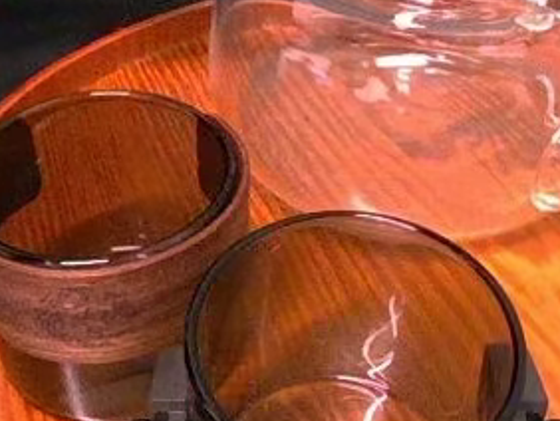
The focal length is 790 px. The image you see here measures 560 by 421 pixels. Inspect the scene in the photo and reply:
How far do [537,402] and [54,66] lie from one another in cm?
22.6

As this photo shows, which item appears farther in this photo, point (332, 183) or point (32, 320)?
point (332, 183)

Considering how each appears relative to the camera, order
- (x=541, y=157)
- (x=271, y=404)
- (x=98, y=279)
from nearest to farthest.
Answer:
(x=98, y=279) → (x=271, y=404) → (x=541, y=157)

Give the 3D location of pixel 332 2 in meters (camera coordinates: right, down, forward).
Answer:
(0.016, -0.061, 0.226)

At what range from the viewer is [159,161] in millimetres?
226

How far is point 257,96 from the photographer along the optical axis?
244mm

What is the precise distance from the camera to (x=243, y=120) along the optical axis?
0.26 meters

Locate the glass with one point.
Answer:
[350, 364]

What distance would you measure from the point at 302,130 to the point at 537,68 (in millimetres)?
71

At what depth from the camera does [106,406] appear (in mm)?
200

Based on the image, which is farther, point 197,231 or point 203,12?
point 203,12

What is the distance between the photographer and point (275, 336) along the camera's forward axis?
194 mm

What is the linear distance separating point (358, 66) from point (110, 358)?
0.10 metres

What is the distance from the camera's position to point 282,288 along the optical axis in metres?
0.19

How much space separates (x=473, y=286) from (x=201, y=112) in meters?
0.09

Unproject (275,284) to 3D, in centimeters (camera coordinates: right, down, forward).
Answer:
(-0.1, 1.7, 18.7)

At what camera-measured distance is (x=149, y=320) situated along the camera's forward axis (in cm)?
18.4

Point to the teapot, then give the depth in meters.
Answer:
(421, 76), 0.219 meters

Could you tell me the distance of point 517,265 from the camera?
0.25 m
